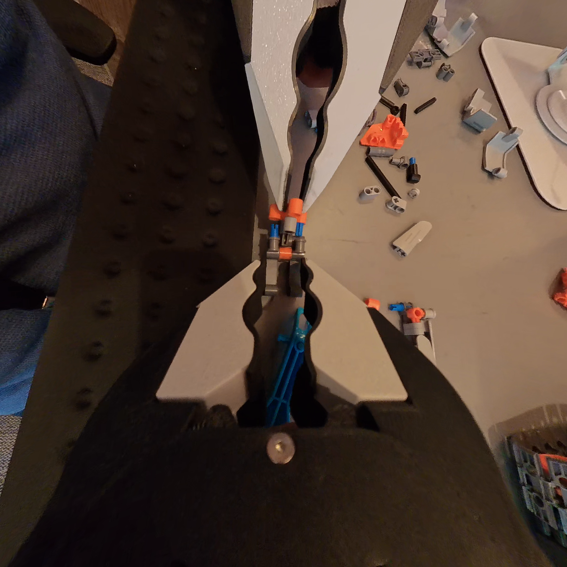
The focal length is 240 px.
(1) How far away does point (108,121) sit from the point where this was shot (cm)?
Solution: I'd say 14.6 centimetres.
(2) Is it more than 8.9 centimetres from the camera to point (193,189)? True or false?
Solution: True
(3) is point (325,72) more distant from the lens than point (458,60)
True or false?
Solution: False
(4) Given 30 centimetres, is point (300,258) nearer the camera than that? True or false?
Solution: True
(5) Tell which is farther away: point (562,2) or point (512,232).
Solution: Looks like point (562,2).
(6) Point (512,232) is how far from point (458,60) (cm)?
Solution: Roughly 20.8 centimetres in a straight line.
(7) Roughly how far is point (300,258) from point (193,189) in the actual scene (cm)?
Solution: I get 7.9 centimetres.
